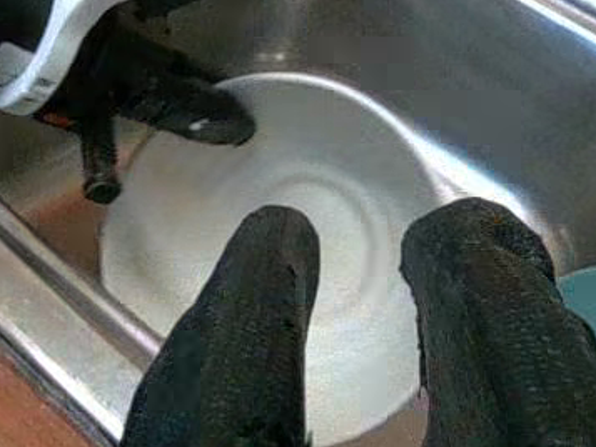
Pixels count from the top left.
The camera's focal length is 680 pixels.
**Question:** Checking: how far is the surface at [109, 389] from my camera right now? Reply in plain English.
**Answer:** The surface at [109, 389] sits about 18.3 cm away.

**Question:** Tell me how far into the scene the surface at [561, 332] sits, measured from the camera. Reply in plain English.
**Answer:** Roughly 6.8 cm from the viewpoint.

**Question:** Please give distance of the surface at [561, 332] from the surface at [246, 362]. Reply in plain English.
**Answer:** Approximately 3.1 cm.

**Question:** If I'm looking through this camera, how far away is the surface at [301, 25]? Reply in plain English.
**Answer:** The depth is 51.0 cm.

